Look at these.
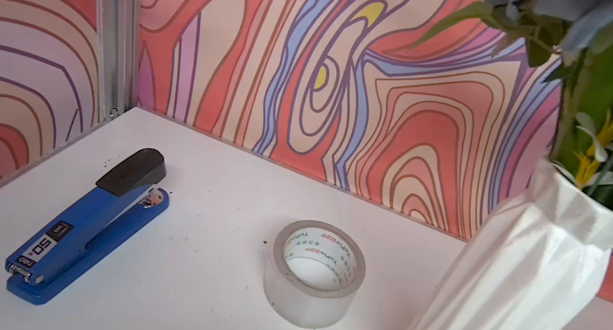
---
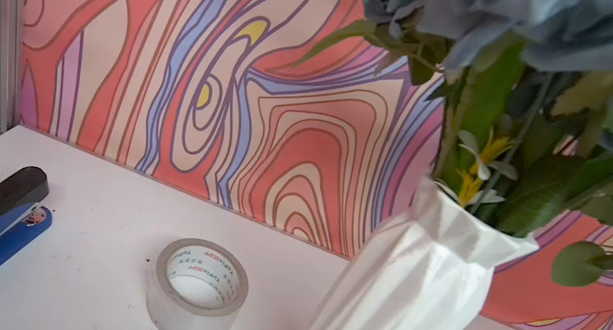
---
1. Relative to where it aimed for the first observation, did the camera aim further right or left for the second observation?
right
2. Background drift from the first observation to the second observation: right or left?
left
